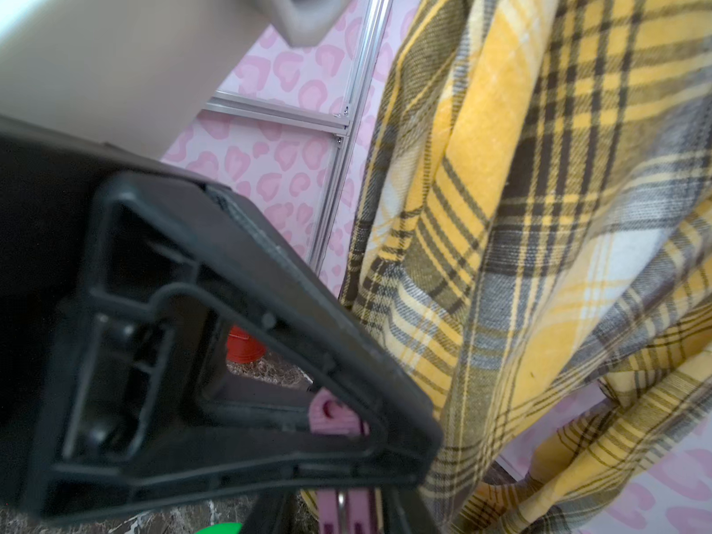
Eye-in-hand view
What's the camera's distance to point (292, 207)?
71.8 cm
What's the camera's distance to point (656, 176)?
15.3 cm
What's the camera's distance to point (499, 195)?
11.9 cm
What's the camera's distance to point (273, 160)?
62.0 cm
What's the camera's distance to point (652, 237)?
16.2 cm
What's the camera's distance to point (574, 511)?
33.6 cm
